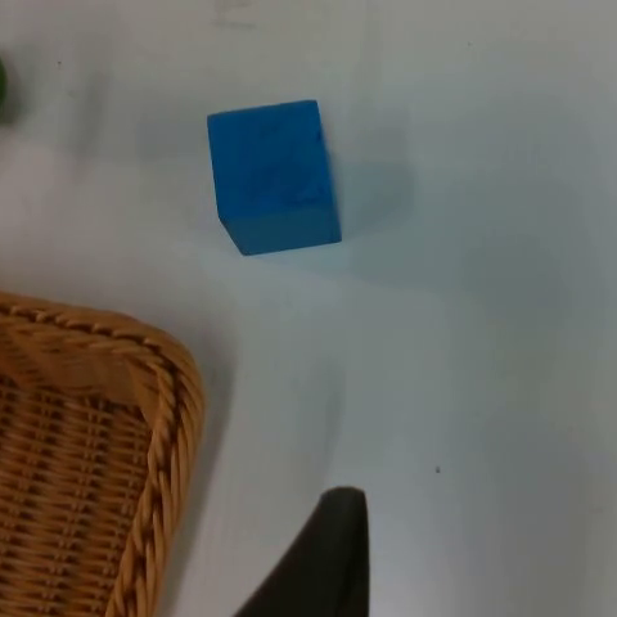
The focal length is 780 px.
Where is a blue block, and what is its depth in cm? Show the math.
Position in the image: (270, 163)
Edge pixels: (262, 106), (283, 250)
Span in the image = √((283 - 262)² + (250 - 106)²) = 146 px
Physical span ≈ 6.7 cm
Distance from the camera = focal length · physical span / span in the image = 780 · 6.7 / 146 = 35.8 cm
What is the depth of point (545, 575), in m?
0.342
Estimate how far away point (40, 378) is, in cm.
34.7
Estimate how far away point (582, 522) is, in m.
0.348
